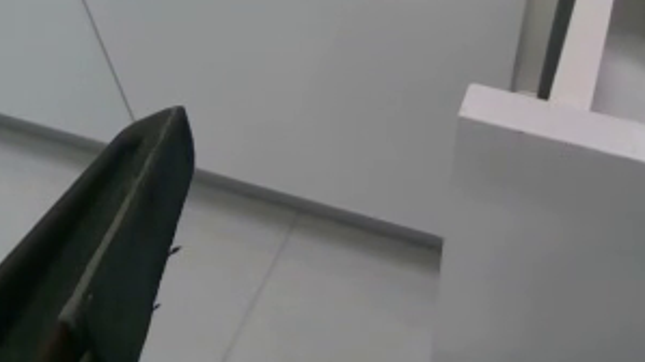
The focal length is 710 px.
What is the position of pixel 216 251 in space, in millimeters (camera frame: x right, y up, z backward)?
(-125, -83, -864)

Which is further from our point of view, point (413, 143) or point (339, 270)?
point (339, 270)

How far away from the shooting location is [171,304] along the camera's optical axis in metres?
0.823

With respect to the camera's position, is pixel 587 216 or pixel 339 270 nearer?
pixel 587 216

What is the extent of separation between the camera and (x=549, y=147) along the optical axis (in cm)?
24.2

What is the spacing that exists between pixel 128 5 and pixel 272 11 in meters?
0.146

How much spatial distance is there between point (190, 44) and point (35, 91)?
10.04 inches

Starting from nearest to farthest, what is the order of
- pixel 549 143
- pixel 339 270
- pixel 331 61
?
1. pixel 549 143
2. pixel 331 61
3. pixel 339 270

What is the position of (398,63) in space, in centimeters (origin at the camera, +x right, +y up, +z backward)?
(6.1, 9.6, -56.4)

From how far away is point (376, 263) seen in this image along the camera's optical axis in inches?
32.30

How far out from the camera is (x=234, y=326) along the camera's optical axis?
2.610 feet

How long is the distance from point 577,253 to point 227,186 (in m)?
0.656

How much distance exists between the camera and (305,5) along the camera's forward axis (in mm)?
555

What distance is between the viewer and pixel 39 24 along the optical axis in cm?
70.5

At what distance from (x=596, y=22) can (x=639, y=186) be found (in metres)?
0.118

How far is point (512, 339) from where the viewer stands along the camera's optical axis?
0.347m

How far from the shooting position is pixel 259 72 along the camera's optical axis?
2.091 feet

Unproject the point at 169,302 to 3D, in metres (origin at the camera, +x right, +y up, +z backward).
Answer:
(-0.172, -0.137, -0.826)

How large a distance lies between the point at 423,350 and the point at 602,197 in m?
0.540

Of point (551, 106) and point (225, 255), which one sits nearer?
point (551, 106)

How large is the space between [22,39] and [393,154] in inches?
15.45

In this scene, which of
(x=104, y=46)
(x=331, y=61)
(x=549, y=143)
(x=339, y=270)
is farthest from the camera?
(x=339, y=270)

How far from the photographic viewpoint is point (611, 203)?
0.250m
